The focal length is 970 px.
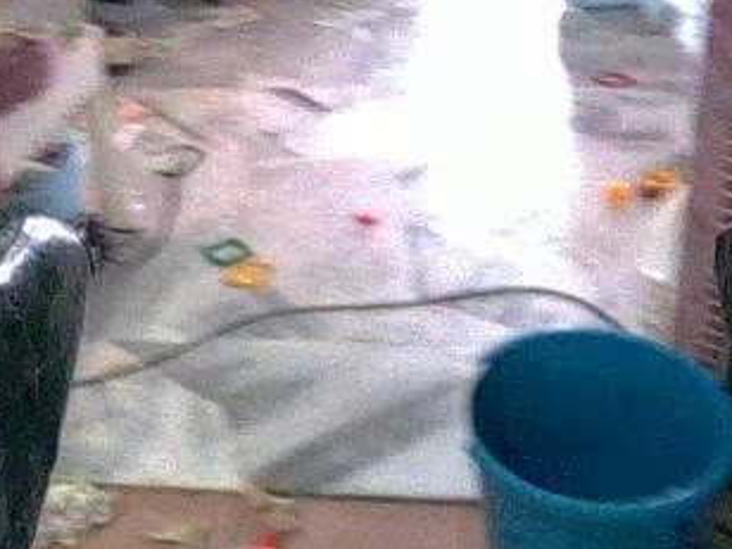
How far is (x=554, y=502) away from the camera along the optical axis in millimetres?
907

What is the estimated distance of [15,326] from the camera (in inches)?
3.22

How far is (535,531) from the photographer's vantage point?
95.6 cm

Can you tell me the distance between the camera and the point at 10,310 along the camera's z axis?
8.1 centimetres

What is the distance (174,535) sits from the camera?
3.915ft
